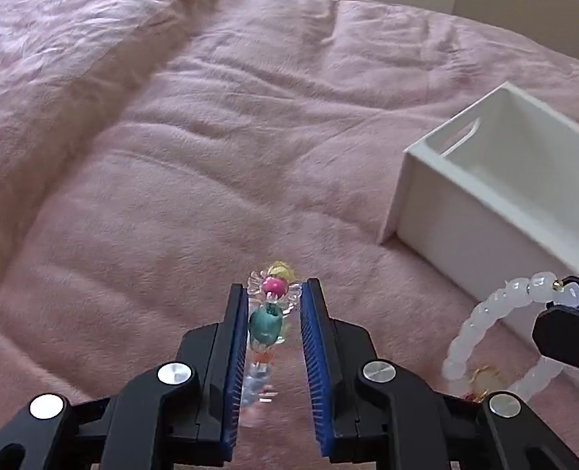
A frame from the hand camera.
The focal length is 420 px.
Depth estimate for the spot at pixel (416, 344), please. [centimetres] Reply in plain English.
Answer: Relative to the camera, the spot at pixel (416, 344) sits at a depth of 27.4 centimetres.
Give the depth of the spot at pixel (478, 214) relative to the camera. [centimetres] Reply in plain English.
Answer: The spot at pixel (478, 214) lies at roughly 25.4 centimetres from the camera.
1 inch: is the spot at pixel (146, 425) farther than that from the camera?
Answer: yes
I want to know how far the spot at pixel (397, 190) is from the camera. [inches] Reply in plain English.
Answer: The spot at pixel (397, 190) lies at roughly 11.6 inches from the camera.
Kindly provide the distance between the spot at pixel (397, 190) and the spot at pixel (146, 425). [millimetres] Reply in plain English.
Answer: Taking depth into account, the spot at pixel (397, 190) and the spot at pixel (146, 425) are 260 millimetres apart.
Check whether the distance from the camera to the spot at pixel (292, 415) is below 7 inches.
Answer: no
